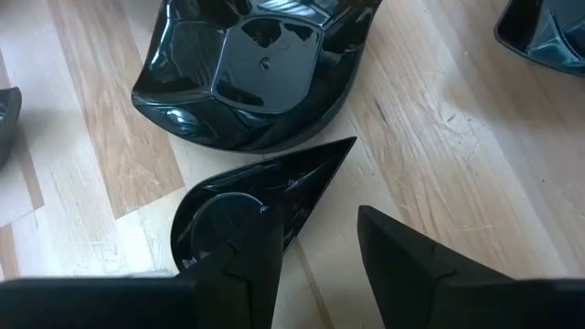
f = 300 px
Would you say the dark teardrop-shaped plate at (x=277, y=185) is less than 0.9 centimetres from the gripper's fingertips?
no
